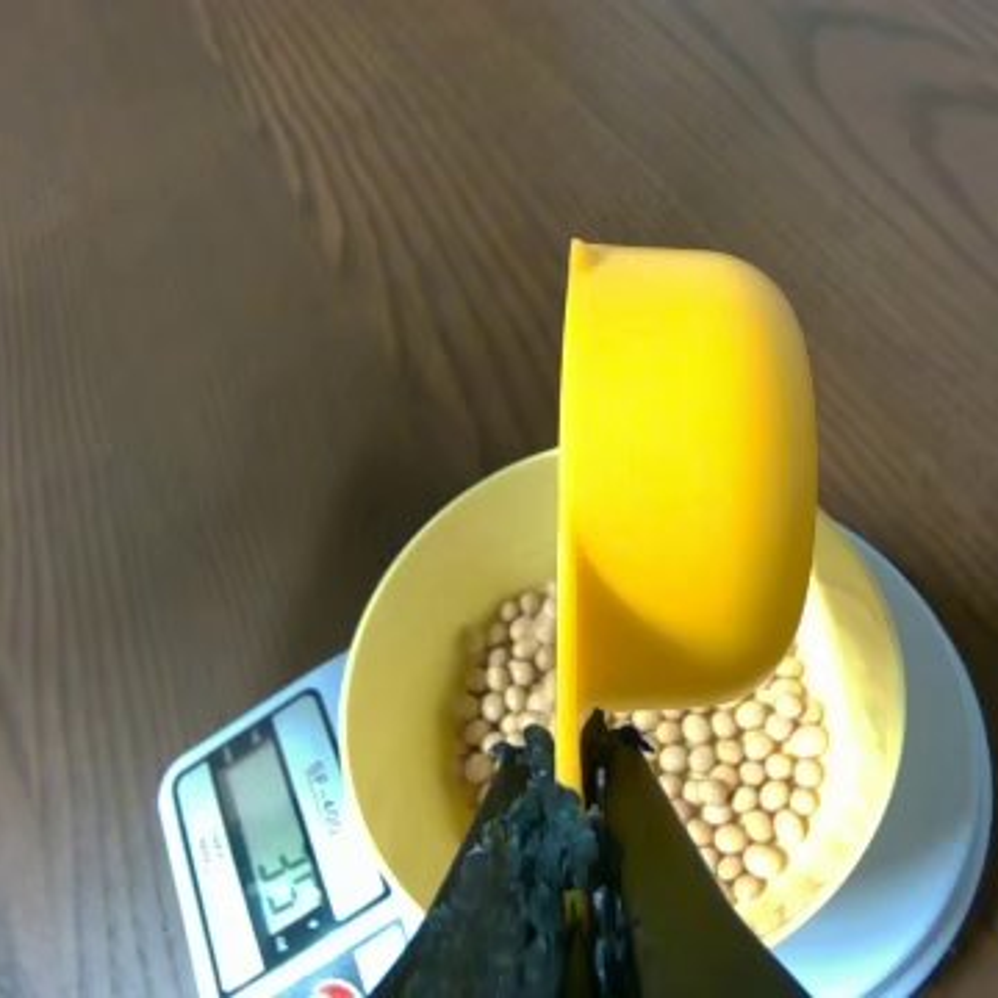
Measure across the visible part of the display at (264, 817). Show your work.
Real size ≈ 5.0 cm
Endpoints: (245, 754), (296, 918)
Size in pixels = √((296 - 245)² + (918 - 754)²) = 172 px
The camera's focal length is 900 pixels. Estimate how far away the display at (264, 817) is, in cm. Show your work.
Distance = focal length · real size / size in pixels = 900 · 5.0 / 172 = 26.2 cm
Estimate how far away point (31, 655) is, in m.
0.33
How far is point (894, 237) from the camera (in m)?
0.34
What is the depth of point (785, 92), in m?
0.40
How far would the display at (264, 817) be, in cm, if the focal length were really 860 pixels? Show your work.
Distance = focal length · real size / size in pixels = 860 · 5.0 / 172 = 25.0 cm
